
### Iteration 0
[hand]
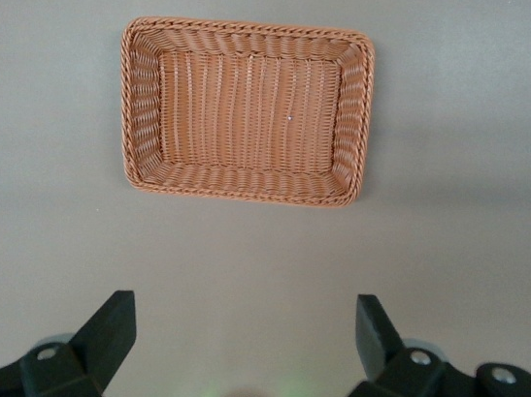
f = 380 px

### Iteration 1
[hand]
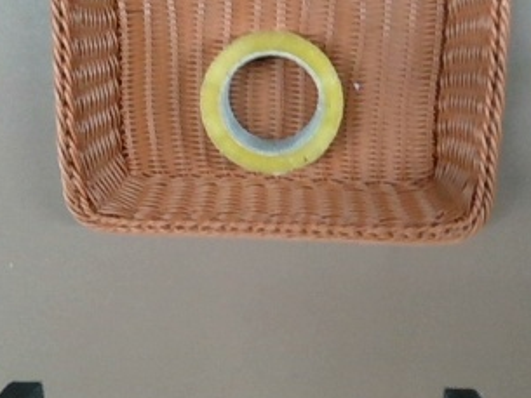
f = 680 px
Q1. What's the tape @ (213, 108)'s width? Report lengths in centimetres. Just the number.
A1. 11.5

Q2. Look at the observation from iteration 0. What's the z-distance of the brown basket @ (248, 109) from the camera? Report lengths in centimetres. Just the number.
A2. 57.9

